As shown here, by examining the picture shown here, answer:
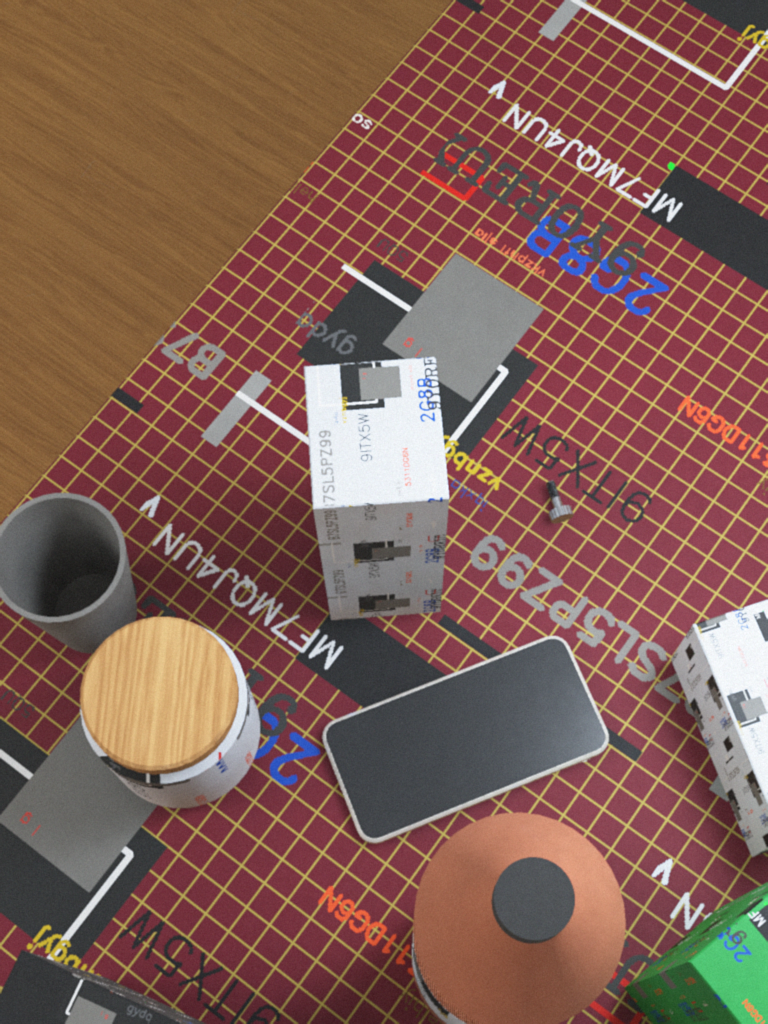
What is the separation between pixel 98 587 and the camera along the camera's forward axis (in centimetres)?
93.7

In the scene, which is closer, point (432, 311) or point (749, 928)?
point (749, 928)

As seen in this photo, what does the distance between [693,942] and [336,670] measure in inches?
10.64

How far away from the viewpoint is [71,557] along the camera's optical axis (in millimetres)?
914

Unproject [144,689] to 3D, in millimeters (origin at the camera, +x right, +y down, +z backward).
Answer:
(-125, 93, -811)

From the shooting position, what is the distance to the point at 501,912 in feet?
1.870

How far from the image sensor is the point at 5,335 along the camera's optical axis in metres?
2.055

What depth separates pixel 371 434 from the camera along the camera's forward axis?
0.761 metres

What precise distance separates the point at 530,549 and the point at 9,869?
1.176 feet

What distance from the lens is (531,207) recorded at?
1028mm

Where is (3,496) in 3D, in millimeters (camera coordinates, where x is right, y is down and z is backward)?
(-485, -20, -1977)

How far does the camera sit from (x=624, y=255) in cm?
101.5

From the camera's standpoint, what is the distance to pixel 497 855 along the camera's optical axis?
2.022 ft

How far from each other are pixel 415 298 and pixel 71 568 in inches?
11.07

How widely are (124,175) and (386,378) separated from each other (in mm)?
1467

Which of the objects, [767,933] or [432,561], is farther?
[432,561]

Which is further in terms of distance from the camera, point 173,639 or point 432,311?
point 432,311
